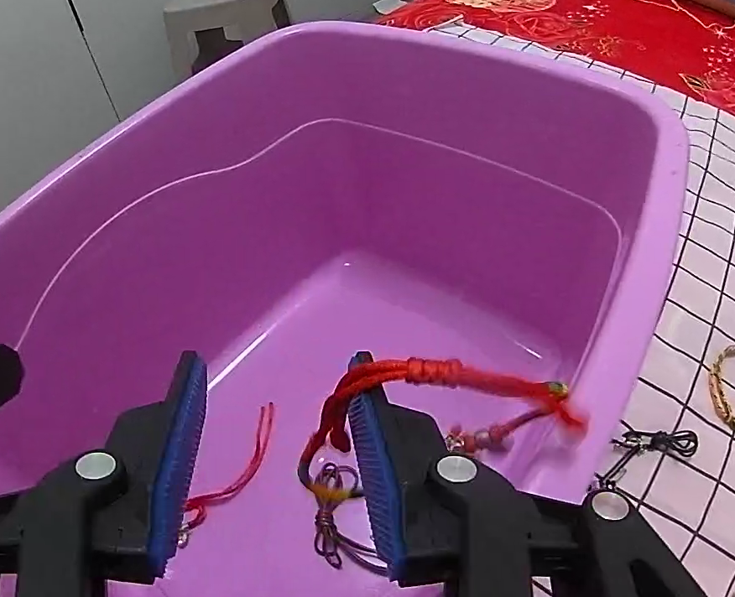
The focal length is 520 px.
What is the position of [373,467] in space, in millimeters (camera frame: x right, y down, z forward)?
(2, 33, 97)

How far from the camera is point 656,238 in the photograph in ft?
0.490

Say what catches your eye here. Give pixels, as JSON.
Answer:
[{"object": "red braided cord bracelet", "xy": [441, 381]}, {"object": "dark chain", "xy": [655, 443]}]

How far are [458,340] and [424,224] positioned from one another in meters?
0.082

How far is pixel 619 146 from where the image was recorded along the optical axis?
0.217 m

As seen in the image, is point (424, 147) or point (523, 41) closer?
point (424, 147)

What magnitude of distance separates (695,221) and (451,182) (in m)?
0.274

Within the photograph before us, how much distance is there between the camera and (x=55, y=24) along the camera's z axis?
107.8 centimetres

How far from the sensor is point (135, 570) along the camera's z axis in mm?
66

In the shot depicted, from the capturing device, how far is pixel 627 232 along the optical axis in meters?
0.219

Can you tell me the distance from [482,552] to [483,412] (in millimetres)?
258

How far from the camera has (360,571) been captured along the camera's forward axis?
0.260 m

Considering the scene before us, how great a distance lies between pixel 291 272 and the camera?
1.236ft

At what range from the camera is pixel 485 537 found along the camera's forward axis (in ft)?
0.232

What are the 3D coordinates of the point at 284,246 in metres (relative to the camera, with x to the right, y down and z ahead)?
(-0.059, -0.036, 0.360)

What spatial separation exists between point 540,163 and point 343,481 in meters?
0.211

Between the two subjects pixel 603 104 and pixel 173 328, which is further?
pixel 173 328

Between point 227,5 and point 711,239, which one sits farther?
point 227,5
